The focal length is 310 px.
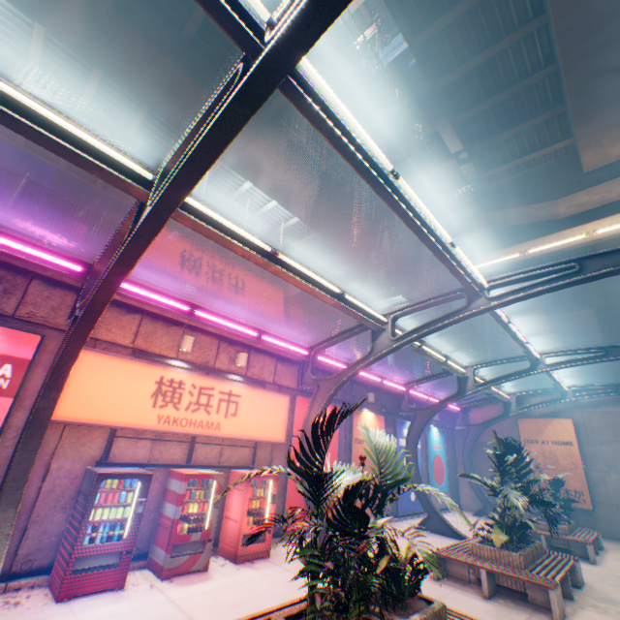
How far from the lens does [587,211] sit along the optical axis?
43.1 feet

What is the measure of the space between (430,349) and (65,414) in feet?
37.4

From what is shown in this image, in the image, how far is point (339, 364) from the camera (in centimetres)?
1247

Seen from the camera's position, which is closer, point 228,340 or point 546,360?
point 228,340

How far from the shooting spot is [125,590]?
237 inches

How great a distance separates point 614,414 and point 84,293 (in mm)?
24209

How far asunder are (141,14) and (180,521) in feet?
48.1

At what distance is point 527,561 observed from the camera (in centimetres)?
786

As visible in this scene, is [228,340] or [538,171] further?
[538,171]

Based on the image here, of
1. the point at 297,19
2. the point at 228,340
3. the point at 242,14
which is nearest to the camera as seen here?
the point at 297,19

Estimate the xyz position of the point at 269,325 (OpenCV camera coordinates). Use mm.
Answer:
(-1519, 567, 11711)

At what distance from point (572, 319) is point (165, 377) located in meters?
23.1

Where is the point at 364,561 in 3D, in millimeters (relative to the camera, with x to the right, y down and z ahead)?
(690, 3168, 3906)

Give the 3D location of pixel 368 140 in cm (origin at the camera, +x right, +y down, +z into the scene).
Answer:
(83, -240, 440)

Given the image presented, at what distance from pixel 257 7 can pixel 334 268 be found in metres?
17.9

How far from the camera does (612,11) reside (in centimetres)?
804

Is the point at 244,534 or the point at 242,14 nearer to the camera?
the point at 242,14

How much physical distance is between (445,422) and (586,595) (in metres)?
13.3

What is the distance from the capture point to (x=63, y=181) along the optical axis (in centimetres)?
3962

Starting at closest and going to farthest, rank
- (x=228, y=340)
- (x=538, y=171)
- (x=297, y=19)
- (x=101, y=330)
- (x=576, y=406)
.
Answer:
1. (x=297, y=19)
2. (x=101, y=330)
3. (x=228, y=340)
4. (x=538, y=171)
5. (x=576, y=406)

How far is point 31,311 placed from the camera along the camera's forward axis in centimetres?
678

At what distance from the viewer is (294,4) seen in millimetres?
3146

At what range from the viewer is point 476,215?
49.6 feet
